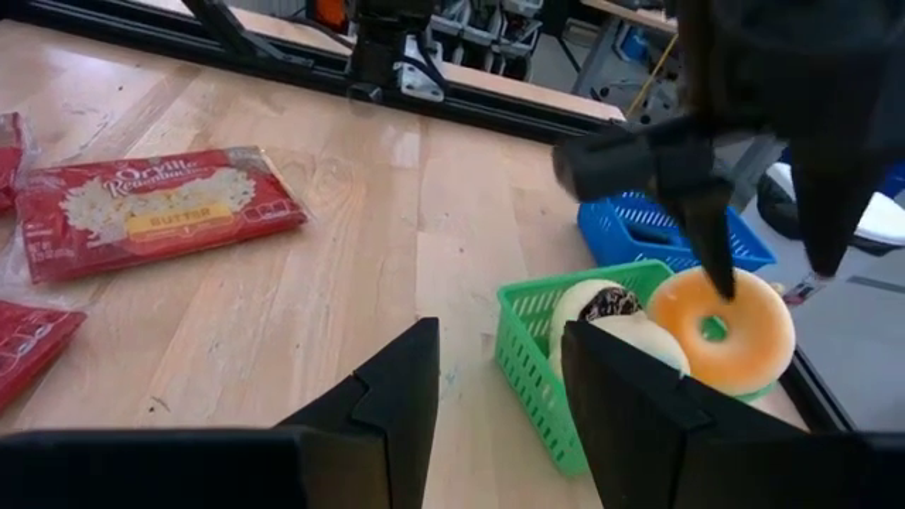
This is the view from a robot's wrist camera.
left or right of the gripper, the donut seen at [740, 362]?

From what I can see, right.

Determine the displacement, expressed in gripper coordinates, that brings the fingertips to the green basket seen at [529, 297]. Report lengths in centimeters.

Move the gripper 3.6 cm to the right, 6.8 cm down and 16.4 cm forward.

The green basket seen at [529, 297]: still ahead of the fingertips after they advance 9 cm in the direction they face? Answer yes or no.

Yes

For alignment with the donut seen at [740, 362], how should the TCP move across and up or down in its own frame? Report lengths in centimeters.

To center the donut seen at [740, 362] on the tool axis, the gripper moves 15.8 cm to the right and 9.7 cm down.

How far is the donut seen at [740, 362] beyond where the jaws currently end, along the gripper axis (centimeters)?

Still 13.5 cm.

